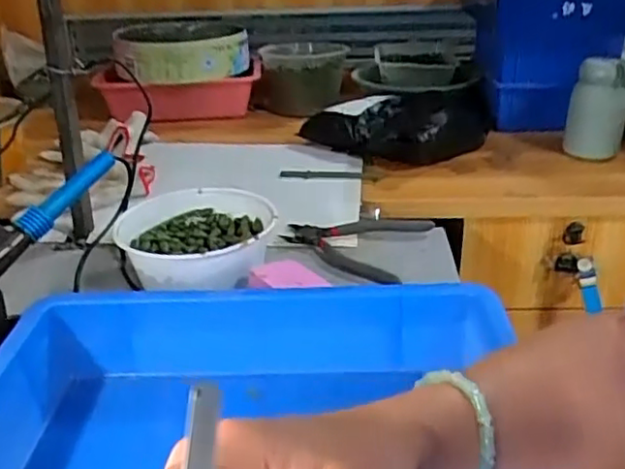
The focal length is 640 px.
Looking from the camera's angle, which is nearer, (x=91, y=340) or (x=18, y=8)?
(x=91, y=340)

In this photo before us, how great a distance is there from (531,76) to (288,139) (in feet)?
1.383

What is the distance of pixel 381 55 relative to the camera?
1.369 m

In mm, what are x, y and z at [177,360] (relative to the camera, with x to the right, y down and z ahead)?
(-114, 107, 540)

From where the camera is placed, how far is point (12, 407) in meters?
0.454

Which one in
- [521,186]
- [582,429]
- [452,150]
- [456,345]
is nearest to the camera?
[582,429]

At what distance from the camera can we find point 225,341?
0.533m

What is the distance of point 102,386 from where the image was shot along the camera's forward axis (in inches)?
20.82

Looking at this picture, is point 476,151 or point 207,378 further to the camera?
point 476,151

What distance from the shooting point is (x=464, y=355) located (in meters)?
0.532

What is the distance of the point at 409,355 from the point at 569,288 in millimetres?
480

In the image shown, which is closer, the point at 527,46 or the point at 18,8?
the point at 527,46

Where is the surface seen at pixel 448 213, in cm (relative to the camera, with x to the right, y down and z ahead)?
(18.5, -2.8, 87.3)

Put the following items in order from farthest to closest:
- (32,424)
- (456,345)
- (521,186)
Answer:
(521,186)
(456,345)
(32,424)

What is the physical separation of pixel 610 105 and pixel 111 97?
0.864m

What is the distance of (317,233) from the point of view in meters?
0.774

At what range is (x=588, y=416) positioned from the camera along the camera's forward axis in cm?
30.0

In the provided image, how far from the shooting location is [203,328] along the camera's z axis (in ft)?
1.739

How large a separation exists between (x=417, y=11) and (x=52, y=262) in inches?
39.47

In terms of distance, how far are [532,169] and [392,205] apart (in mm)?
229

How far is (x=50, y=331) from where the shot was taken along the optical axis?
525 mm

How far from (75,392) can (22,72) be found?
1048 millimetres

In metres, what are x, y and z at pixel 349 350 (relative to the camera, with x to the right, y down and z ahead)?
(0.030, 0.096, 0.530)
